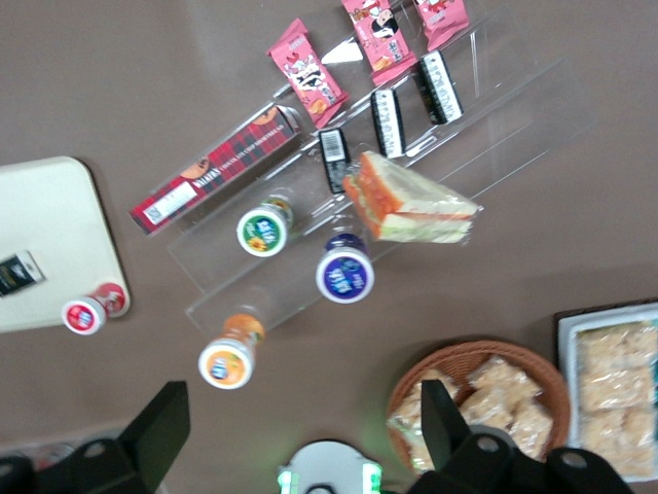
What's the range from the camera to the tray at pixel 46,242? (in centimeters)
64 cm or so.
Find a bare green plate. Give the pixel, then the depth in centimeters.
I don't see a bare green plate.
